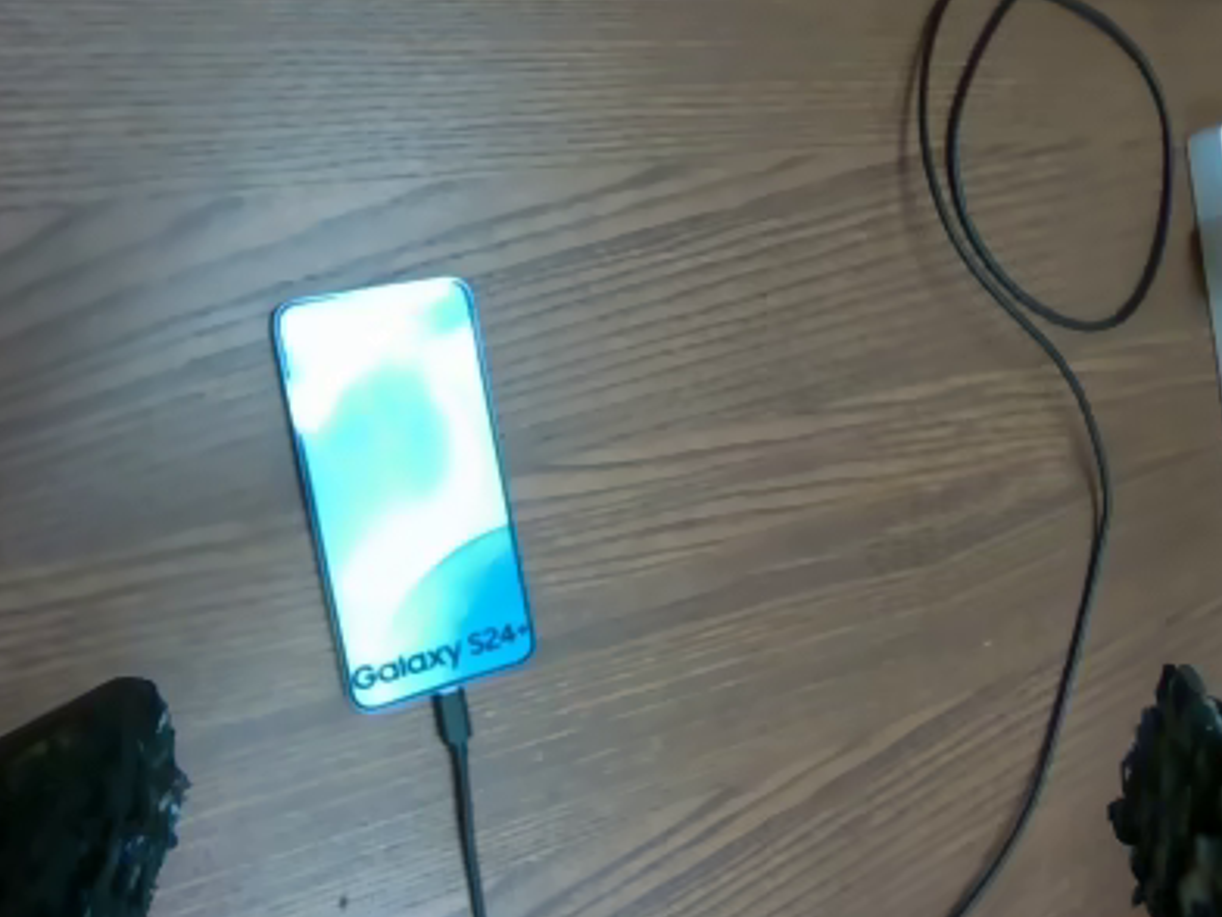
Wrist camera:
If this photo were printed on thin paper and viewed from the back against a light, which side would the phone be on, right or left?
Right

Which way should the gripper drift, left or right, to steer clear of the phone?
Right

